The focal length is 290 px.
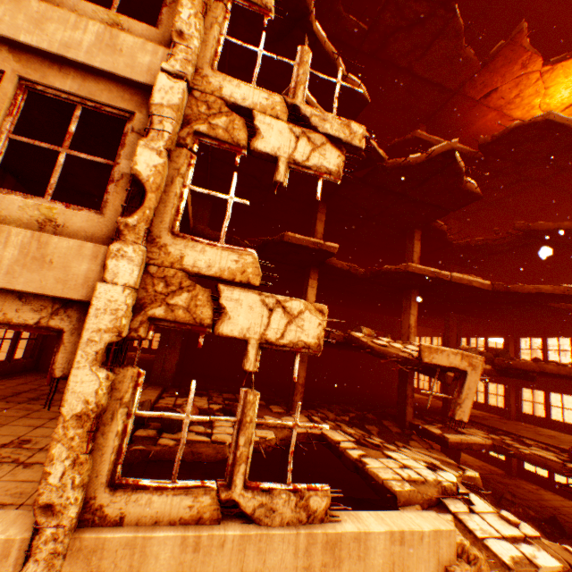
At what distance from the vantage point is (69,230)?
3441 mm

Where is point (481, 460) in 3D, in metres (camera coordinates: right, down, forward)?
(12.53, 11.21, 18.34)

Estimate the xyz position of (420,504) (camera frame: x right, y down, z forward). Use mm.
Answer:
(2581, 4193, 5488)

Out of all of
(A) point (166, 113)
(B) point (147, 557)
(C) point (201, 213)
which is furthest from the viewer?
(C) point (201, 213)

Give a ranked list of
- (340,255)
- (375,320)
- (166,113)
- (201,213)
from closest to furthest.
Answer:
(166,113), (201,213), (340,255), (375,320)

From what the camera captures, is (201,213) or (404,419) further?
(201,213)

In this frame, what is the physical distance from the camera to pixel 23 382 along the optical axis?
891cm

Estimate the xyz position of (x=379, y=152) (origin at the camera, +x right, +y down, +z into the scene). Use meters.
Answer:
(3.19, -4.57, 9.78)

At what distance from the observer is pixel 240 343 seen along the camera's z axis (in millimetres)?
18234

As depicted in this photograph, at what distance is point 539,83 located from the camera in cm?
1224

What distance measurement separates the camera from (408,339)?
12727mm

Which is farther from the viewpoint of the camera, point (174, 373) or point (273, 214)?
point (273, 214)

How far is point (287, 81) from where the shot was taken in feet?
33.5

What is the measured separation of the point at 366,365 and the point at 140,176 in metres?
19.8

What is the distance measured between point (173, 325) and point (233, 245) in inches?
291

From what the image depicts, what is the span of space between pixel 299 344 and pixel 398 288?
35.7 ft

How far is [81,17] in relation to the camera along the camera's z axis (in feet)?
12.4

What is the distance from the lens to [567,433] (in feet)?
47.7

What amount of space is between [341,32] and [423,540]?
610 inches

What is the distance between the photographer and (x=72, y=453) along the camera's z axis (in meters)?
2.95

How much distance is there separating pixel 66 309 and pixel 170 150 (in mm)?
2408

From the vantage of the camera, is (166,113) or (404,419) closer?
(166,113)

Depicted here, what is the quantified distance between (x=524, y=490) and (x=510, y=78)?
63.5 ft
